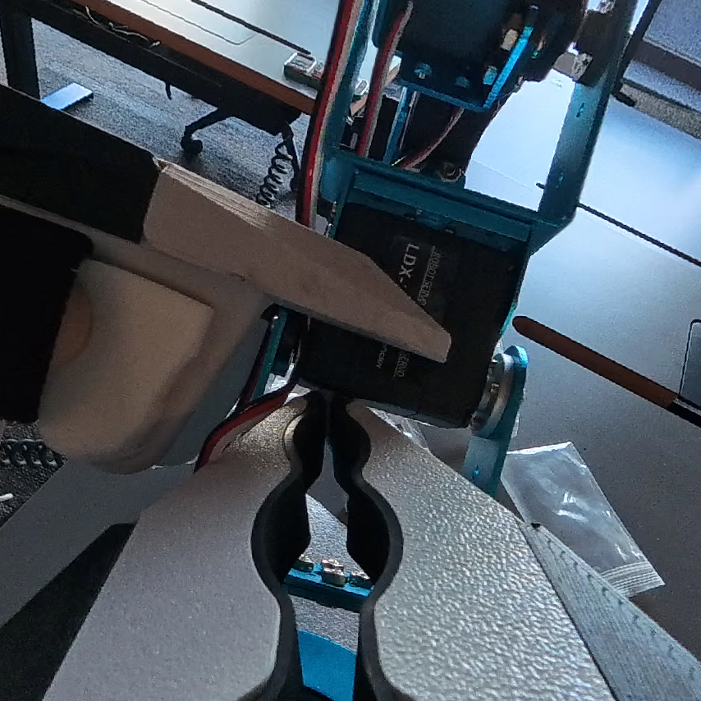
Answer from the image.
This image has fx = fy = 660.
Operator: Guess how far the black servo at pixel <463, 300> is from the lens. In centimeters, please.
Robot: About 14.7 cm from the camera.
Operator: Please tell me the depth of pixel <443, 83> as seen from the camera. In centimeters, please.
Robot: It's roughly 17.2 cm from the lens.
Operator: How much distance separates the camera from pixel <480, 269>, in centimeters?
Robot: About 14.8 cm from the camera.
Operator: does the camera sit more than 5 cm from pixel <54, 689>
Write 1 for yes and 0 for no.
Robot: 1
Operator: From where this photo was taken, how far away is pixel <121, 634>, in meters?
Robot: Depth: 0.073 m.
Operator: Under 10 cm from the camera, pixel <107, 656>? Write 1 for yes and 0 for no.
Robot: 1
